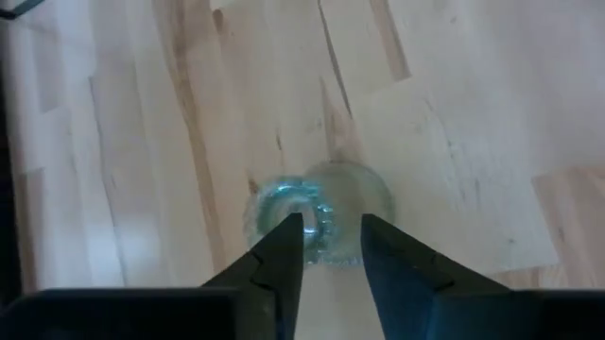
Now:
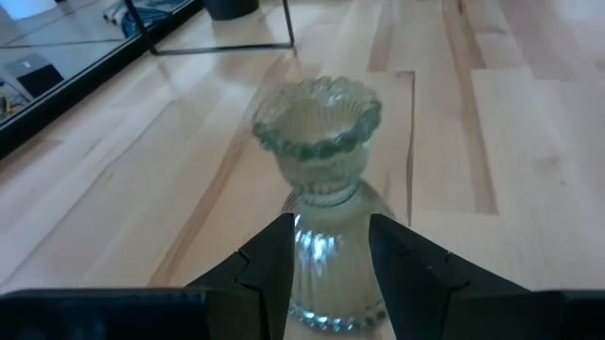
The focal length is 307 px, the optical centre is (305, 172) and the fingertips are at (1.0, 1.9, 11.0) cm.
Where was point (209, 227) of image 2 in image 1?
[218, 180]
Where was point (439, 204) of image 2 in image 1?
[366, 86]
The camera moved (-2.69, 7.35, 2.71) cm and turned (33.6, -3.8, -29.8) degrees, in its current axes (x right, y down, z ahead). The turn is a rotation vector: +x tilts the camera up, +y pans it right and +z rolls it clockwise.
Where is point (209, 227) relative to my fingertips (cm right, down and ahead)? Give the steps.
Same point in image 1: (218, 180)
Lens distortion: small
With the camera's turn undone = (218, 180) rotated by (-33.6, 3.8, 29.8) degrees = (185, 324)
Shift in y = 324 - 227 = 97 px
Pixels from centre = 324 - 172 = 152 px
Depth = (focal length * move down - pixels from centre * move ahead) / shift = (307 * 7.35 - 152 * 2.71) / 97 = (2256.45 - 411.92) / 97 = 1844.53 / 97 = 19.0 cm
Right of the camera = (x - centre x) * depth / focal length = (209 - 305) * 19.0 / 307 = -5.9 cm
Down from the camera = (y - centre y) * depth / focal length = (227 - 172) * 19.0 / 307 = 3.4 cm
From the fingertips = (right, down, depth) - fingertips = (-5.9, 3.4, 19.0) - (1.0, 1.9, 11.0) = (-6.9, 1.5, 8.0) cm
Between the fingers? no
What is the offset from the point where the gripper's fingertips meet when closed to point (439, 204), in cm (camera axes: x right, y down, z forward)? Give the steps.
Same point in image 1: (366, 86)
Lens distortion: small
With the camera's turn undone = (366, 86) rotated by (-33.6, 3.8, 29.8) degrees = (378, 315)
Shift in y = 315 - 204 = 111 px
Pixels from centre = 315 - 172 = 143 px
Depth = (focal length * move down - pixels from centre * move ahead) / shift = (307 * 7.35 - 143 * 2.71) / 111 = (2256.45 - 387.53) / 111 = 1868.92 / 111 = 16.8 cm
Right of the camera = (x - centre x) * depth / focal length = (439 - 305) * 16.8 / 307 = 7.3 cm
Down from the camera = (y - centre y) * depth / focal length = (204 - 172) * 16.8 / 307 = 1.8 cm
From the fingertips = (right, down, depth) - fingertips = (7.3, 1.8, 16.8) - (1.0, 1.9, 11.0) = (6.3, -0.1, 5.8) cm
Between the fingers? no
